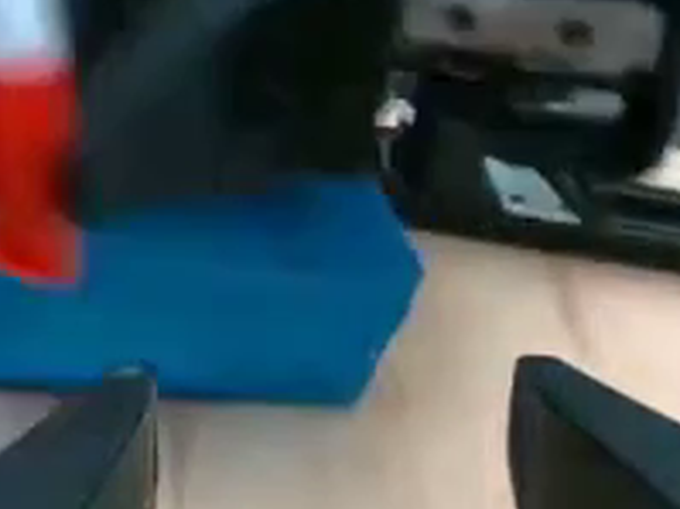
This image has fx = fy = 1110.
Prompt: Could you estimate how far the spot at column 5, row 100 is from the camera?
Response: 13.8 cm

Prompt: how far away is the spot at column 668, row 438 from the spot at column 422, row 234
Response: 53.7 cm

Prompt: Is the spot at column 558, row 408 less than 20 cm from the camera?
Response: yes

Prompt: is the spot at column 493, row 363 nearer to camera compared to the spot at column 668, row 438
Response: no

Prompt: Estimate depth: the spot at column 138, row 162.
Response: 15.7 cm

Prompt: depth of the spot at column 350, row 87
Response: 19.8 cm

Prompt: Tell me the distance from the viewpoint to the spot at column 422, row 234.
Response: 62.5 cm

